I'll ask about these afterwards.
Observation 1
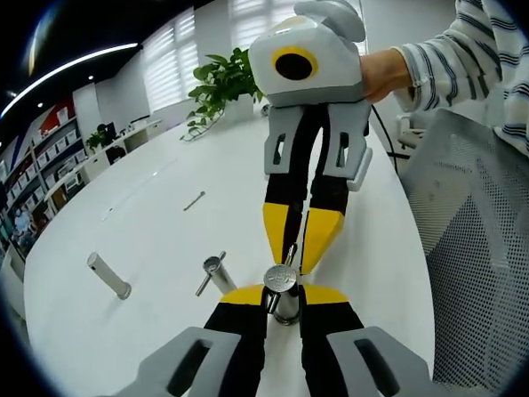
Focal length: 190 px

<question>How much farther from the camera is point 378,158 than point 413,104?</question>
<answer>roughly 0.203 metres</answer>
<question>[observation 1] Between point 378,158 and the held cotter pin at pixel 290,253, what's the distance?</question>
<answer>roughly 0.341 metres</answer>
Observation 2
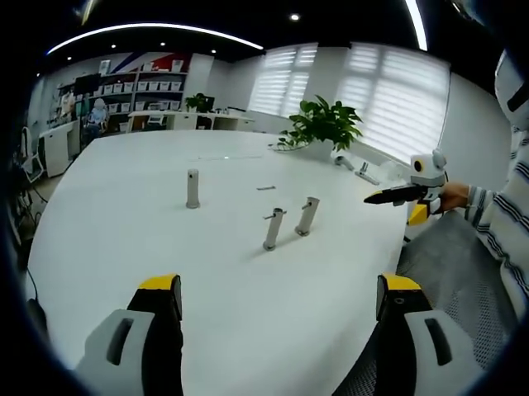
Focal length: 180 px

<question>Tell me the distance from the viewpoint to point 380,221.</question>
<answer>roughly 0.426 metres</answer>
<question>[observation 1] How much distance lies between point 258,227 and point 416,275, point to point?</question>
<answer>roughly 0.195 metres</answer>
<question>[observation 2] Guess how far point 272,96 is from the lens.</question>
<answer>roughly 3.312 metres</answer>
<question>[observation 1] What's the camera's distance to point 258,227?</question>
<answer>roughly 0.235 metres</answer>
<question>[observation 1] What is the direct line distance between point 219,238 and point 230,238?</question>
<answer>roughly 0.016 metres</answer>
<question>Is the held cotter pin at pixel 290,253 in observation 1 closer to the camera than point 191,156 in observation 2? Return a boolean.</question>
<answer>true</answer>
